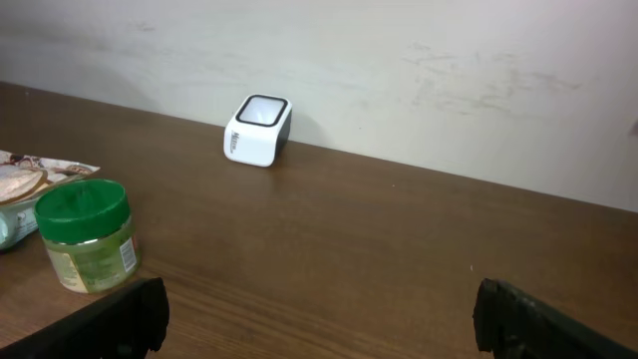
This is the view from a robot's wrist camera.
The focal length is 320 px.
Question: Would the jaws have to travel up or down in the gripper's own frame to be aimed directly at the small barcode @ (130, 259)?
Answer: For pointing at the small barcode @ (130, 259), the required vertical shift in the end effector's frame is down.

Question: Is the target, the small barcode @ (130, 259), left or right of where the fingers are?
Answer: Aligning the TCP with the small barcode @ (130, 259) requires a shift to the left.

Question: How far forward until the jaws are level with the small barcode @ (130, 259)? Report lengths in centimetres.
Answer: To be level with the small barcode @ (130, 259), the gripper must still advance 17.2 cm.

